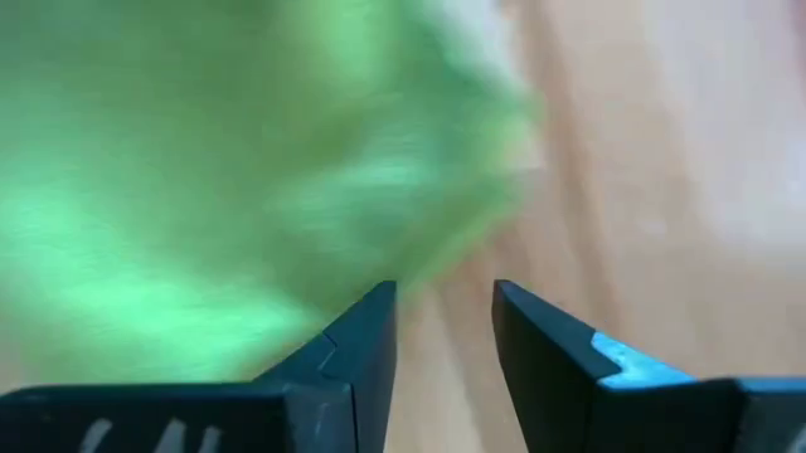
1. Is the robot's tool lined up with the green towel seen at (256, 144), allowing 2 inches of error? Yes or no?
No
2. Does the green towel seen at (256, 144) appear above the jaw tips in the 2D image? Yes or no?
Yes
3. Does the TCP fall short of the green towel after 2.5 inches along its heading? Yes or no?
No
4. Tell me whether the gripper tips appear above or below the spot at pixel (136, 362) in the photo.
Above
